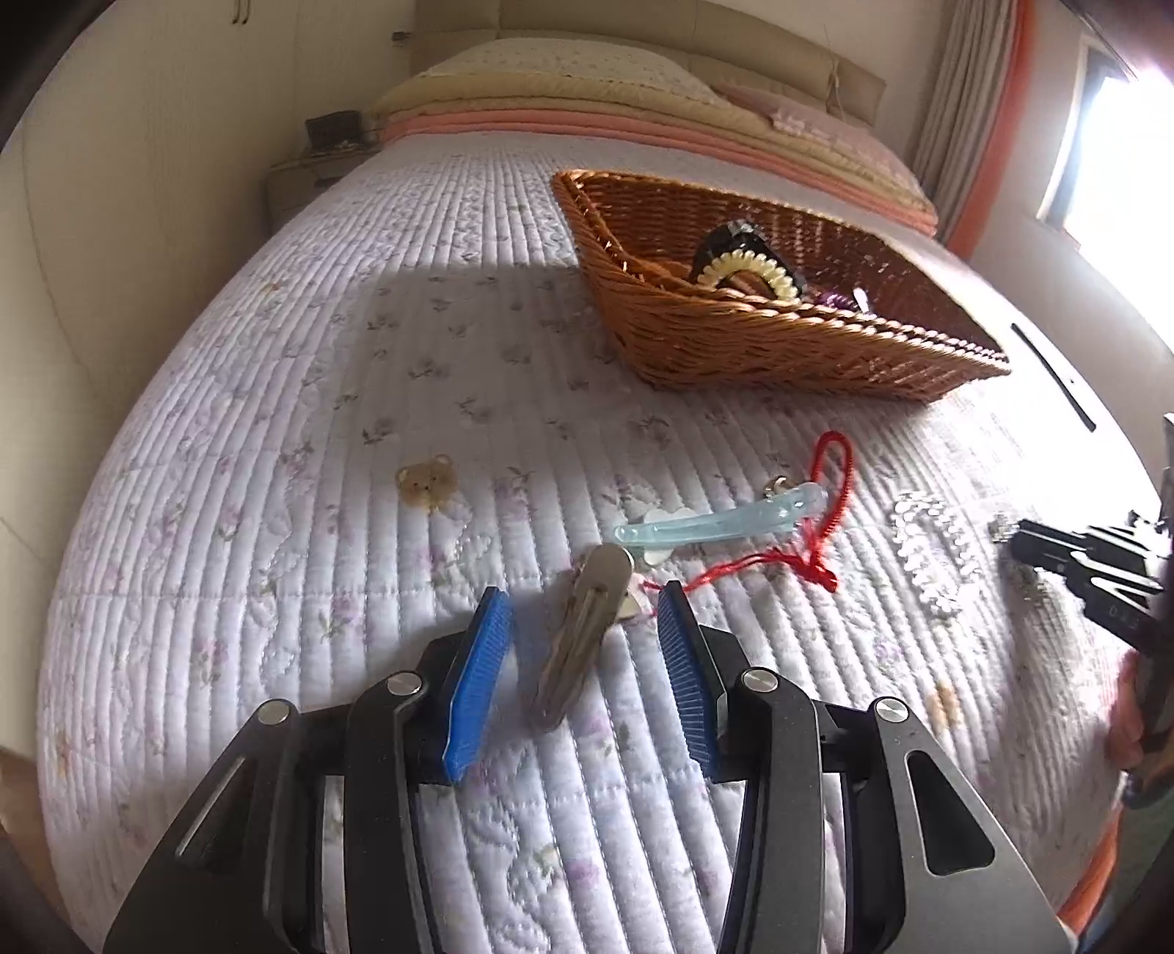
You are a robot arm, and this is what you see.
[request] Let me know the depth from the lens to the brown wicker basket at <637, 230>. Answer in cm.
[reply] 26.6 centimetres
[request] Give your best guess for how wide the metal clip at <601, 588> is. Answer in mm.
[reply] 12 millimetres
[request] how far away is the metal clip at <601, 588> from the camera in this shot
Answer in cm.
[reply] 12.4 centimetres
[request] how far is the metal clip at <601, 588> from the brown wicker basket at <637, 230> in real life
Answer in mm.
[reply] 246 millimetres
